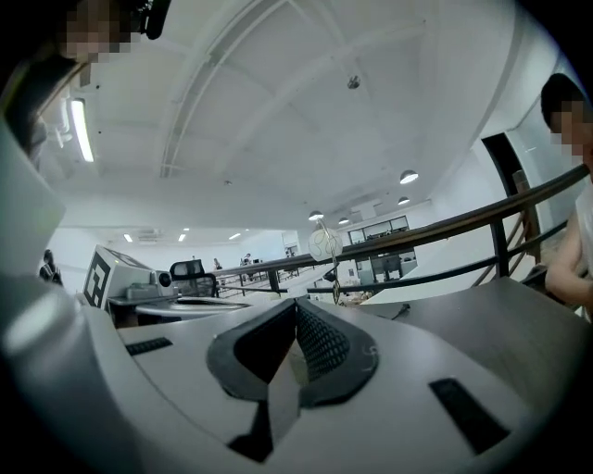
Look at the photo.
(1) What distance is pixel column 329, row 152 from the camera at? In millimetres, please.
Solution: 3121 mm
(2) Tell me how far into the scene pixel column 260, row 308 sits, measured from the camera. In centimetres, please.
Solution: 9.2 cm
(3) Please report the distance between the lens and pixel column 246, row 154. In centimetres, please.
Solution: 275.9 cm
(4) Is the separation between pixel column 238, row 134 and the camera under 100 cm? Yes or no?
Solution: no
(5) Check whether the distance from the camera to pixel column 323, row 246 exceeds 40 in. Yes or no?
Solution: no
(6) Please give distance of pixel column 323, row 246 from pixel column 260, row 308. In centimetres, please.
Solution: 39.2 cm
